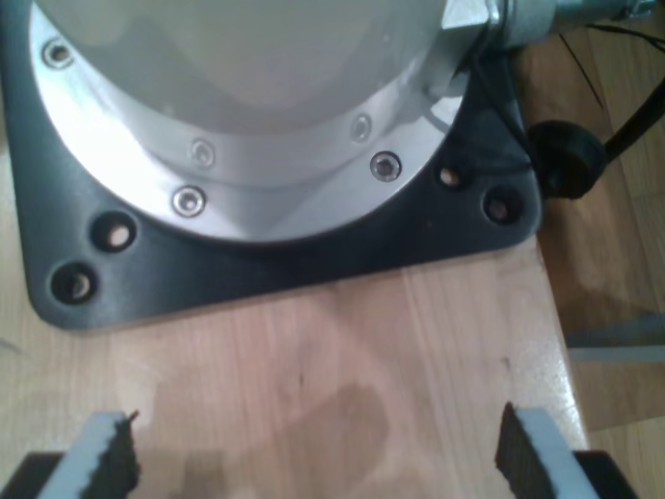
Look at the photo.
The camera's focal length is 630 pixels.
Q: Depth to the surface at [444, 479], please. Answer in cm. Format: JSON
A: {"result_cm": 17.9}
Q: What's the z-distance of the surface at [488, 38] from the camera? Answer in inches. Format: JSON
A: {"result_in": 6.3}
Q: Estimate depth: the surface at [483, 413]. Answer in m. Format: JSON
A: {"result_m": 0.183}
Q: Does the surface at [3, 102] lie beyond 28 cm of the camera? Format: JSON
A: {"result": false}
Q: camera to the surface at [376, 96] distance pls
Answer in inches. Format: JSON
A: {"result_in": 6.1}
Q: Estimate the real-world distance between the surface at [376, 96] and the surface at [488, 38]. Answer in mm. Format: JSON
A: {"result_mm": 32}
